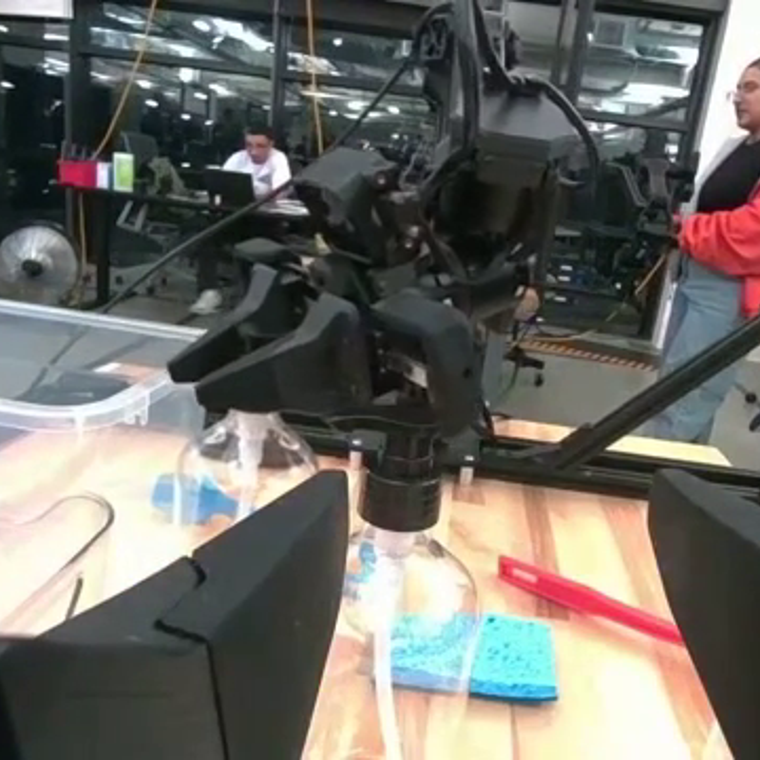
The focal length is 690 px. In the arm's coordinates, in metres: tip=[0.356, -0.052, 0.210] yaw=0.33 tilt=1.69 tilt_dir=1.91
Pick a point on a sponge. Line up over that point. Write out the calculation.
Sponge: pixel (514, 676)
Where the gripper would land: below the image
Error right in the image ≈ 0.048 m
Error up in the image ≈ 0.226 m
Image right, in the arm's axes = (cos(yaw), sin(yaw)) = (cos(0.33), sin(0.33)) = (0.946, 0.324)
Image up, in the arm's axes = (-sin(yaw), cos(yaw)) = (-0.324, 0.946)
Move = error right × image right + error up × image up = 0.048 × (0.946, 0.324) + 0.226 × (-0.324, 0.946) = (-0.028, 0.229) m
Goal = tip + move = (0.356, -0.052) + (-0.028, 0.229) = (0.328, 0.177) m
Distance to move = √((-0.028)² + 0.229²) = 0.231 m
Lined up already (within 0.02 m)? 0.231 ≥ 0.02, so no
